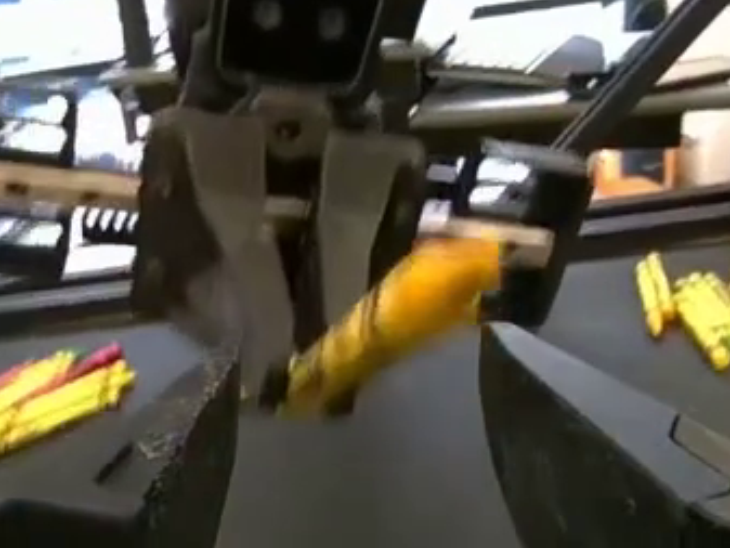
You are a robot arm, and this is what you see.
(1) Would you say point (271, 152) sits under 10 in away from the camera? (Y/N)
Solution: Y
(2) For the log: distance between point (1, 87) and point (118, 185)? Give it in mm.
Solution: Roughly 39 mm in a straight line.
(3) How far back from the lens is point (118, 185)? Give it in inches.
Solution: Approximately 7.2 in.
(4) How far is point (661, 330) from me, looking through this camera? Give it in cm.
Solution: Close to 44.0 cm.
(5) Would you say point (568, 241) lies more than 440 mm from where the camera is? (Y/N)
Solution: N
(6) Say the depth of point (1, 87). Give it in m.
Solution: Close to 0.167 m.
